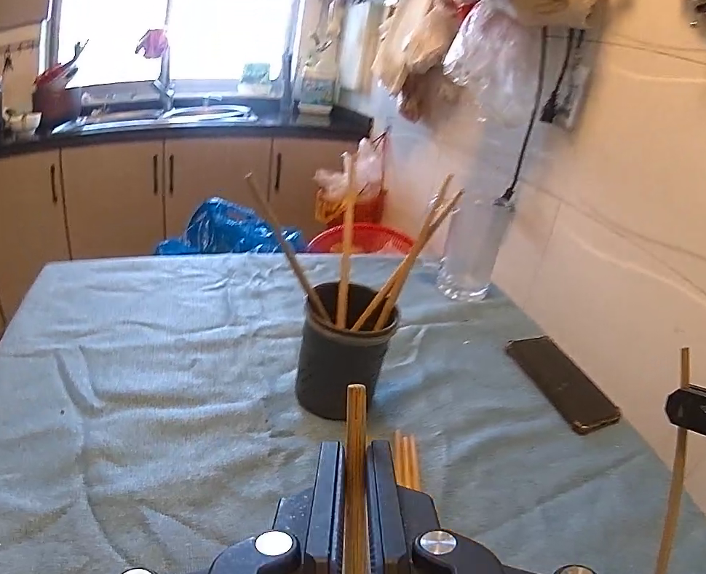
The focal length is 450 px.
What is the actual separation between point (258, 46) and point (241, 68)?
0.421 ft

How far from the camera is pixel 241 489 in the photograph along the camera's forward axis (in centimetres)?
30.5

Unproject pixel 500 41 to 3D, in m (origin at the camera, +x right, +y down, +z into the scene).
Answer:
(0.274, -0.474, 0.728)

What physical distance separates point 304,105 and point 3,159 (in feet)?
4.026

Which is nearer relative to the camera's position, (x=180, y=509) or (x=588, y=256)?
(x=180, y=509)

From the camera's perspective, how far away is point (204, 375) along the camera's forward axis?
0.417m

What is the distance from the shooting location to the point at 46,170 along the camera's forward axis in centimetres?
121.4

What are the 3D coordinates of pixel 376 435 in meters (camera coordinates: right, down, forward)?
(0.021, 0.130, 0.381)

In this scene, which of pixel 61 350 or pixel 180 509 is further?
pixel 61 350

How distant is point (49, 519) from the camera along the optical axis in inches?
9.33

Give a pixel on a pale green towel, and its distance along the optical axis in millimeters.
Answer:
(127, 392), 372 millimeters

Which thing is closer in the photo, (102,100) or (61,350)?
(61,350)

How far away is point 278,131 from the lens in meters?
1.451

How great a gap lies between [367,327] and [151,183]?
126.2cm

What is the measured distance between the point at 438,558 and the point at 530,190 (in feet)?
2.723

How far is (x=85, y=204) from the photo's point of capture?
52.00 inches

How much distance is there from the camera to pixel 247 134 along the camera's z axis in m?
1.418

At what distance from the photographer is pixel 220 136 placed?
139.2cm

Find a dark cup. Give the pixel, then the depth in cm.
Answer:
(340,363), 36.1 cm
